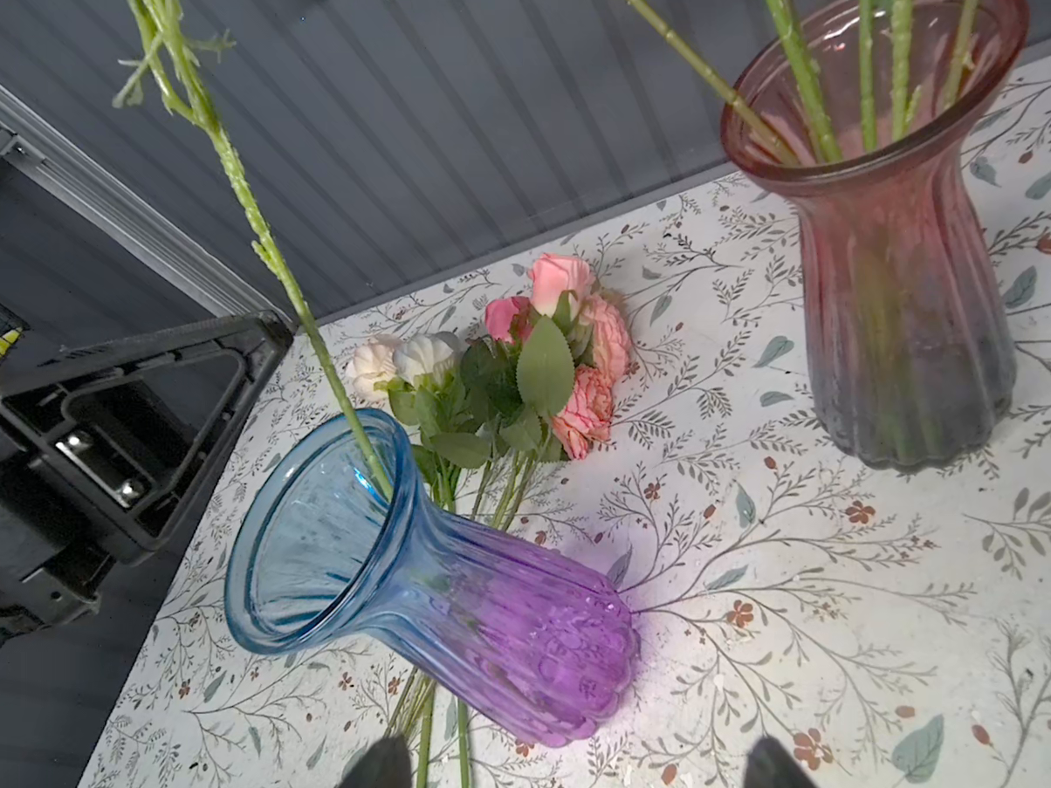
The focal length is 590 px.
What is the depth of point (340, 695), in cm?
48.8
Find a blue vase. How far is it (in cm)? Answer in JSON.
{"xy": [511, 621], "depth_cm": 28.8}
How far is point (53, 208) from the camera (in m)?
0.71
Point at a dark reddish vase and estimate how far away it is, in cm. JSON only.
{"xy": [906, 324], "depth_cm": 26.0}
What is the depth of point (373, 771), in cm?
8.4
